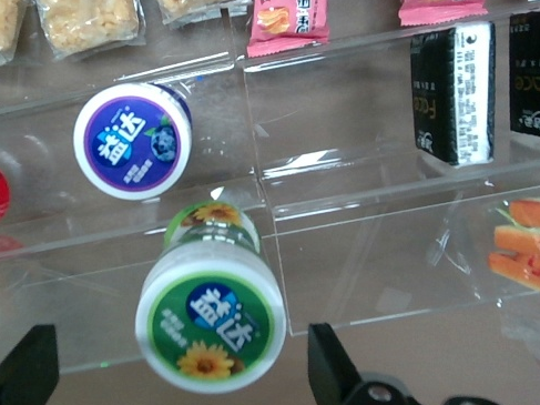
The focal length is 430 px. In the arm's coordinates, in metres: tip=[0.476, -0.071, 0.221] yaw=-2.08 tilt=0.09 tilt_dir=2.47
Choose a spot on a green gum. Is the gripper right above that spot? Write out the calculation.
Green gum: at (212, 311)
Spot straight below the gripper: (186, 328)
Error right in the image ≈ 0.010 m
Error up in the image ≈ 0.008 m
Image right, in the arm's axes = (cos(yaw), sin(yaw)) = (cos(-2.08), sin(-2.08)) = (-0.487, -0.873)
Image up, in the arm's axes = (-sin(yaw), cos(yaw)) = (0.873, -0.487)
Move = error right × image right + error up × image up = 0.010 × (-0.487, -0.873) + 0.008 × (0.873, -0.487) = (0.002, -0.013) m
New position = tip + move = (0.476, -0.071) + (0.002, -0.013) = (0.478, -0.084) m
Distance to move = √(0.002² + (-0.013)²) = 0.013 m
Lined up (within 0.02 m)? 0.013 < 0.02, so yes
